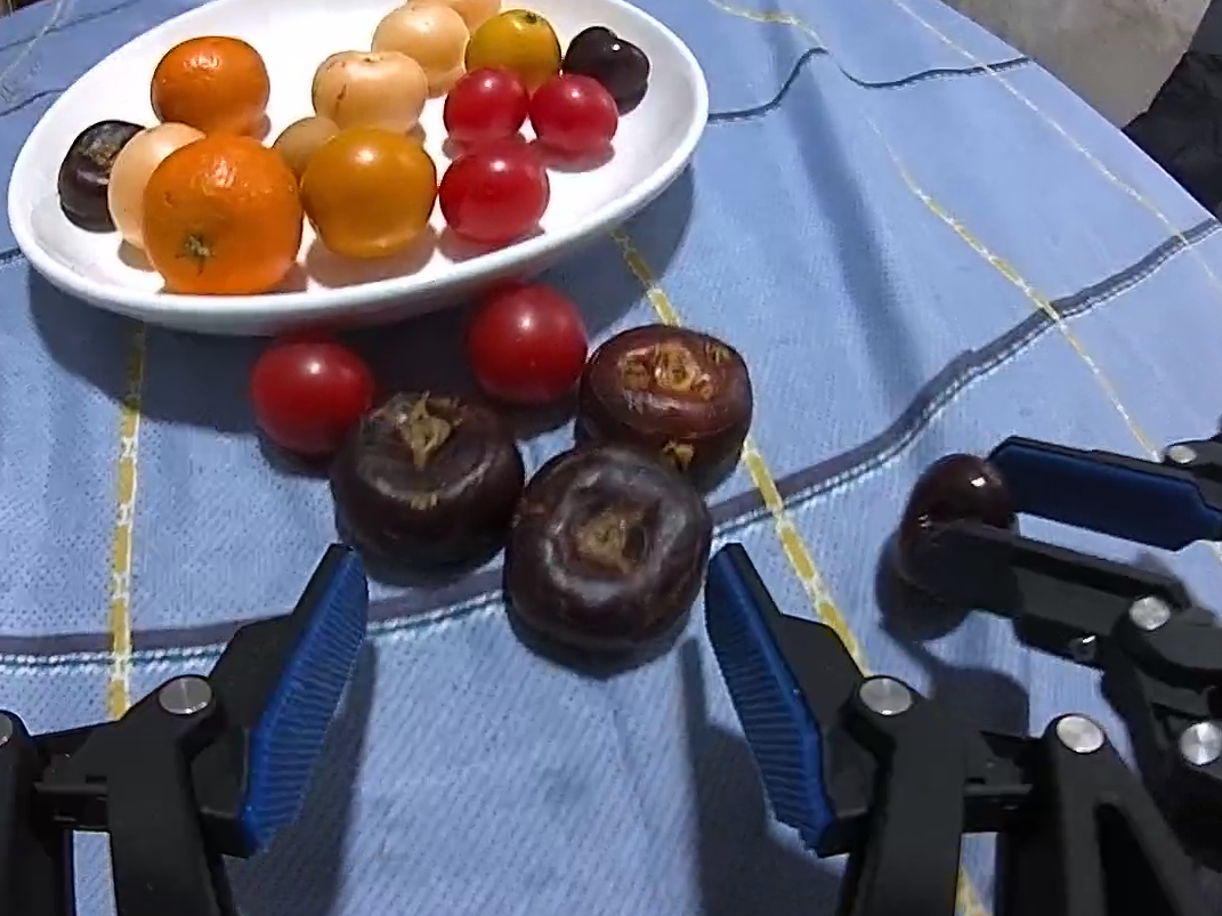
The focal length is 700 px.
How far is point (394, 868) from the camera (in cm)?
10.6
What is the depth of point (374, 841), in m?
0.109
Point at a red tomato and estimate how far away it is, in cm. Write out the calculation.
Position in the image: (528, 341)
Opposite edges: (467, 344), (587, 344)
Apparent span = 587 − 467 = 120 px
True span ≈ 2.8 cm
Distance = focal length × true span / apparent span = 700 × 2.8 / 120 = 16.3 cm
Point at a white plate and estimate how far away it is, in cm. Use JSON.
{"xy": [313, 17], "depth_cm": 30.1}
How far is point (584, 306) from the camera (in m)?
0.201
